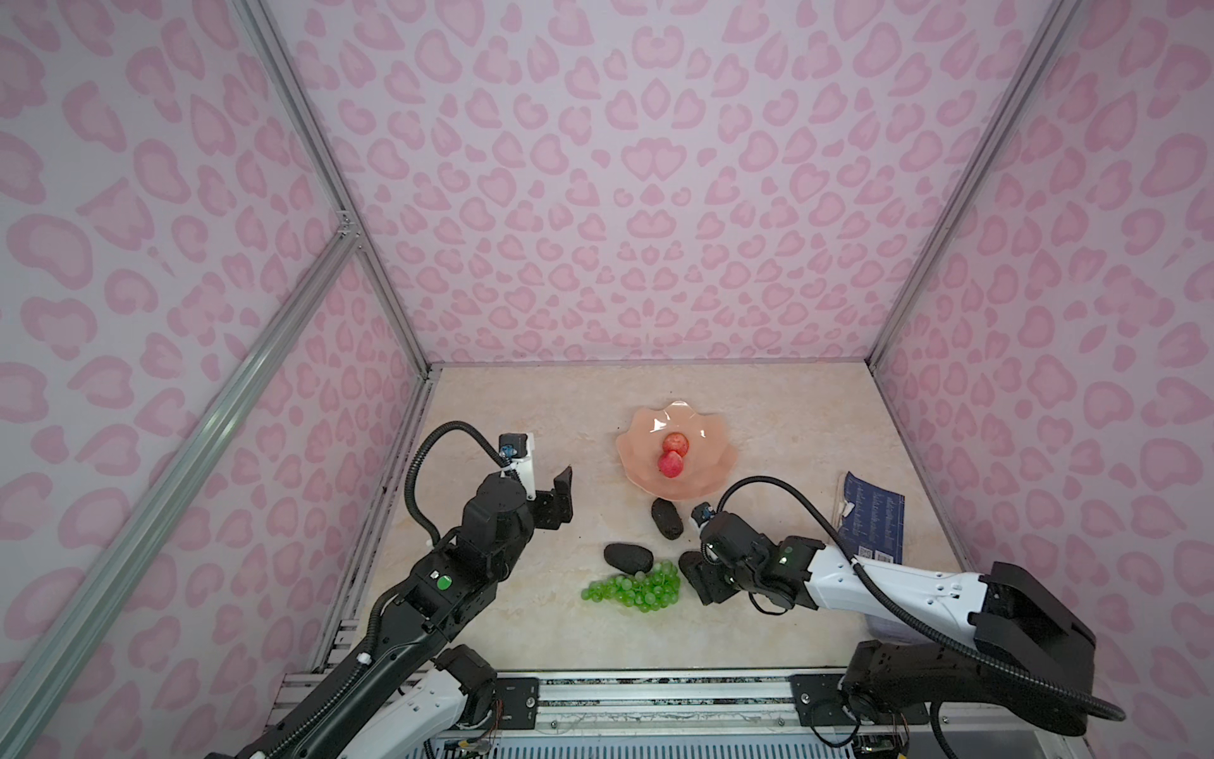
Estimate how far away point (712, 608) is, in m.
0.846
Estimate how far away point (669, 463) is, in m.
0.974
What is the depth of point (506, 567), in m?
0.565
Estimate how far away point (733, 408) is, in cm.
114.2
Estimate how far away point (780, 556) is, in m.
0.621
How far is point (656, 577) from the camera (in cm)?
83.5
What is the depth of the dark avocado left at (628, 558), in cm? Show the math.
Endpoints: (604, 552), (653, 565)
Real size ≈ 9.4 cm
Apparent size = √((653 - 604)² + (565 - 552)²) = 51 px
Focal length ≈ 470 px
Depth = focal length × real size / apparent size = 470 × 9.4 / 51 = 86.6 cm
